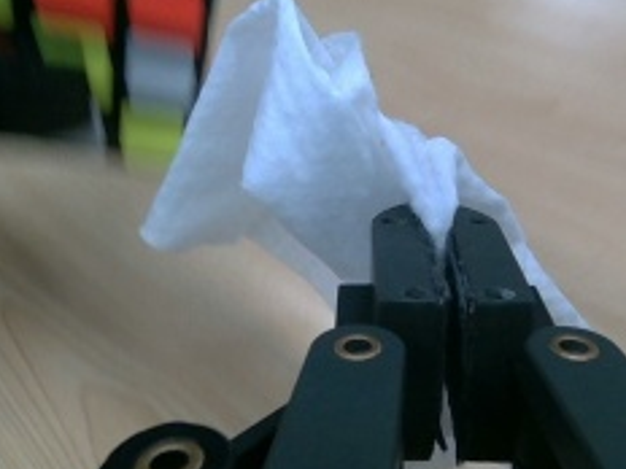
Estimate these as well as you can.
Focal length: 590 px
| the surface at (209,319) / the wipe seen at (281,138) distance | 13.1 centimeters |
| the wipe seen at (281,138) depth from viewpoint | 10.0 centimeters |
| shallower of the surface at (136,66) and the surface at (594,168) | The surface at (136,66) |
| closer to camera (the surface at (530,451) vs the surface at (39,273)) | The surface at (530,451) |
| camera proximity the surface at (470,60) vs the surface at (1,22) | The surface at (1,22) |
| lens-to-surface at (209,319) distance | 21.8 centimeters |
